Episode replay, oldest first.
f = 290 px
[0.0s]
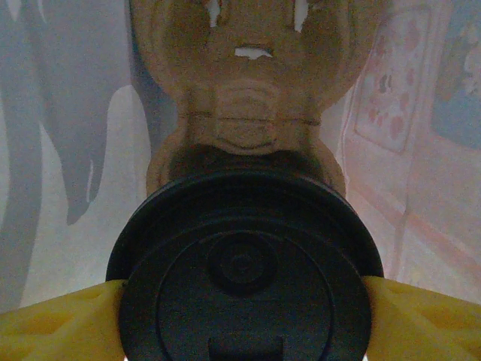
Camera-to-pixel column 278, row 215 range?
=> 7.1 centimeters
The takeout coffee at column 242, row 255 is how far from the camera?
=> 7.4 centimeters
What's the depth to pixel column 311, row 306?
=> 7.6 centimeters
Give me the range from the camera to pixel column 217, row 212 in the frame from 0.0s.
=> 7.2 centimeters
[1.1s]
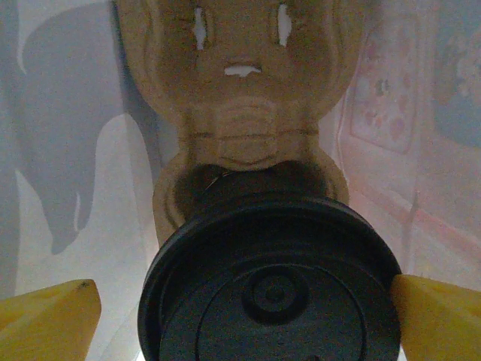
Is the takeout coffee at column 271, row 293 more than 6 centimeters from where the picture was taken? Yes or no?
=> Yes
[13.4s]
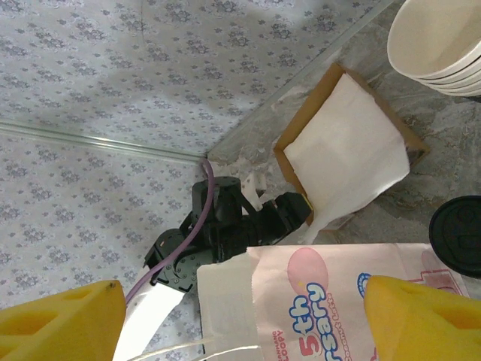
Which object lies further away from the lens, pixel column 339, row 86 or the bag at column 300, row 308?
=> Pixel column 339, row 86
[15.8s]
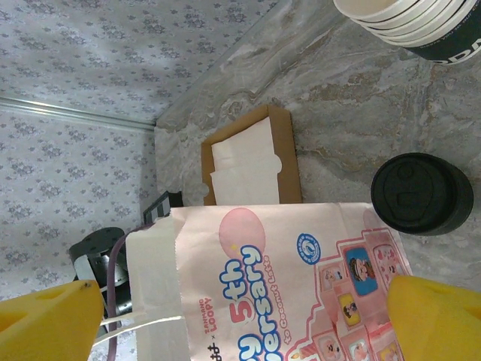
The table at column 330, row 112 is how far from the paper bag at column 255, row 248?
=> 30.4 centimeters
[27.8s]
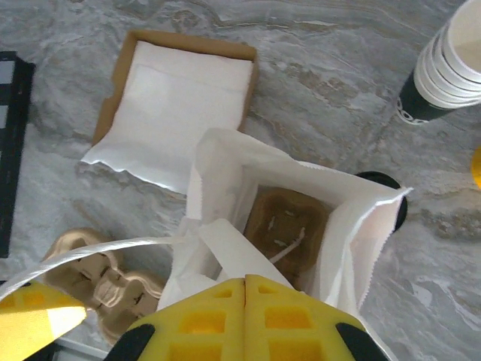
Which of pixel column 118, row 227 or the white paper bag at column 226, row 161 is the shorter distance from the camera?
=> The white paper bag at column 226, row 161
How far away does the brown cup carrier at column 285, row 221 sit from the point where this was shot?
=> 43.6 centimeters
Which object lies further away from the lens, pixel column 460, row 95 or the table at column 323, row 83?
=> The table at column 323, row 83
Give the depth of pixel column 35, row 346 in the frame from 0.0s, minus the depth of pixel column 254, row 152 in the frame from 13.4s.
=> -73.6 centimeters
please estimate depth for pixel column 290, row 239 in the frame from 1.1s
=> 8.3 centimeters
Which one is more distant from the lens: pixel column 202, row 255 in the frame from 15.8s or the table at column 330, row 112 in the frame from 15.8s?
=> The table at column 330, row 112 in the frame from 15.8s
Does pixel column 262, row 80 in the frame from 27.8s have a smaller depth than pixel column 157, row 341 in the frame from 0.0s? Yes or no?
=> No
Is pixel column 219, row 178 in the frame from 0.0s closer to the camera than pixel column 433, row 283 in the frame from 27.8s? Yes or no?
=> Yes
